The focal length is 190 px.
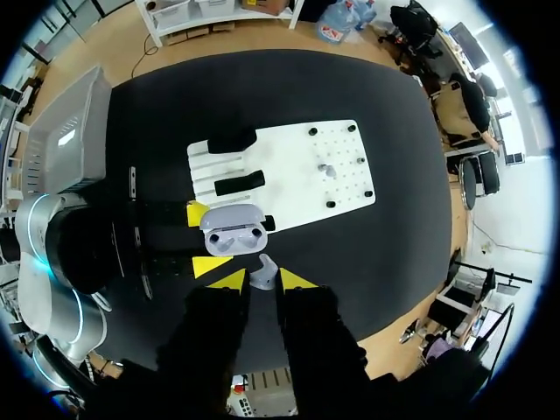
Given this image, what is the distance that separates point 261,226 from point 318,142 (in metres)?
0.20

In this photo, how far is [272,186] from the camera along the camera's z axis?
0.892ft

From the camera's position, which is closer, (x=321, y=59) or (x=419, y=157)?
(x=321, y=59)

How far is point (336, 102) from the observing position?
0.29 meters

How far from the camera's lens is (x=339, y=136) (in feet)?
0.95

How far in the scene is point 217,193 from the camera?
0.24m

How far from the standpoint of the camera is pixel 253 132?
0.755 ft

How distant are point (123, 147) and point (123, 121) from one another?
56mm

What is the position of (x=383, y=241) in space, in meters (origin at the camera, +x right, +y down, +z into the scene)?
(0.226, 0.075, 0.309)

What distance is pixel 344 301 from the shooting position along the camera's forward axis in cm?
30.1

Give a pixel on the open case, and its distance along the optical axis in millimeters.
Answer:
(233, 236), 140 millimeters

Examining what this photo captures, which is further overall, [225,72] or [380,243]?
[380,243]

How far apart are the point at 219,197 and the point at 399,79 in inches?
21.49

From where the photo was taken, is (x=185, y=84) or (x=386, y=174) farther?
(x=386, y=174)

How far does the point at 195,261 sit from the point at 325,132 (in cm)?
27.0

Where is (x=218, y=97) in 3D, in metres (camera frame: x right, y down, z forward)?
(-0.085, -0.179, 0.266)

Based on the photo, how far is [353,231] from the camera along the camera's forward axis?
30.0 cm

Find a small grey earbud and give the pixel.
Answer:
(263, 270)

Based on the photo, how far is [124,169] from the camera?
243 mm
